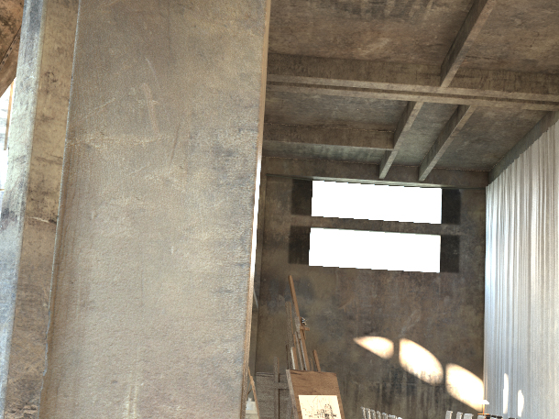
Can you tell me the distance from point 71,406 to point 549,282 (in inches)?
719

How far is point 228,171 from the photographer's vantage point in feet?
15.4

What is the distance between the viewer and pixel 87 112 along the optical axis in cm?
477

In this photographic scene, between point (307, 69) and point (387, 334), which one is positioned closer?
point (307, 69)

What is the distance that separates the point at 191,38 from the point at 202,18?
136 millimetres

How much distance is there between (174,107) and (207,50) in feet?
1.30

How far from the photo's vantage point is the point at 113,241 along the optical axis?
15.1 ft

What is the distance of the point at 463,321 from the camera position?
91.9 feet

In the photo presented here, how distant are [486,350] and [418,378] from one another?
258 centimetres

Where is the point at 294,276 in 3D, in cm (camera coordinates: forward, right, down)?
(2832, 54, 237)

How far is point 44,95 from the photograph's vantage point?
5980 mm

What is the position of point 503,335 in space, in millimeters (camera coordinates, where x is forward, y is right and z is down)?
(24685, 7037, 3939)

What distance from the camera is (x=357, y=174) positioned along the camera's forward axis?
28775mm

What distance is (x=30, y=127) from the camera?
589cm

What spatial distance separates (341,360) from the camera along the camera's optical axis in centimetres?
2770

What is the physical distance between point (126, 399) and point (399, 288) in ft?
80.1

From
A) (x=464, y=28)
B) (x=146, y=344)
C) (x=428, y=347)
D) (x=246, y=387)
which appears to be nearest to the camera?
(x=146, y=344)

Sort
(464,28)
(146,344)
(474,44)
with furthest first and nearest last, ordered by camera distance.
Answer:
(474,44), (464,28), (146,344)

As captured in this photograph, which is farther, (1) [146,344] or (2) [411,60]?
(2) [411,60]

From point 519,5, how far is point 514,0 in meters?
0.26

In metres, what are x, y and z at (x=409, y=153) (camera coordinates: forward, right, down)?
(27.33, 4.42, -1.89)

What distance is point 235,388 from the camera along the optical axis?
14.6ft

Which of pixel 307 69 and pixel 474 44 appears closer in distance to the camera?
pixel 474 44
